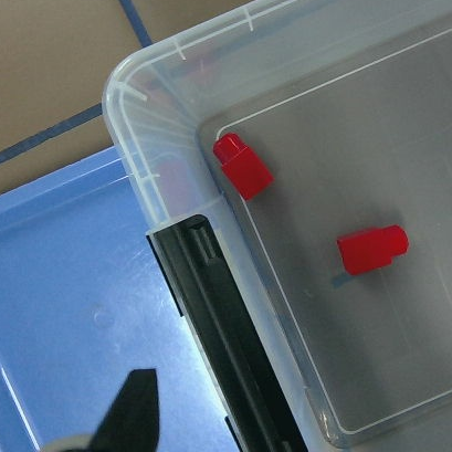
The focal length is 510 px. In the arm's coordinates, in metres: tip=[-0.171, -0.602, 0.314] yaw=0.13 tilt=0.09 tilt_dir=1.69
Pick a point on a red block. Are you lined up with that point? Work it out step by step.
Red block: at (244, 169)
Going straight down, the gripper lands at: (291, 244)
Gap right in the image ≈ -0.040 m
Gap up in the image ≈ 0.069 m
Image right, in the arm's axes = (cos(yaw), sin(yaw)) = (cos(0.13), sin(0.13)) = (0.992, 0.130)
Image up, in the arm's axes = (-sin(yaw), cos(yaw)) = (-0.130, 0.992)
Move = gap right × image right + gap up × image up = -0.040 × (0.992, 0.130) + 0.069 × (-0.130, 0.992) = (-0.049, 0.063) m
Goal = tip + move = (-0.171, -0.602) + (-0.049, 0.063) = (-0.220, -0.539) m
Distance to move = √((-0.049)² + 0.063²) = 0.080 m
Lined up (within 0.02 m)? 0.080 ≥ 0.02, so no
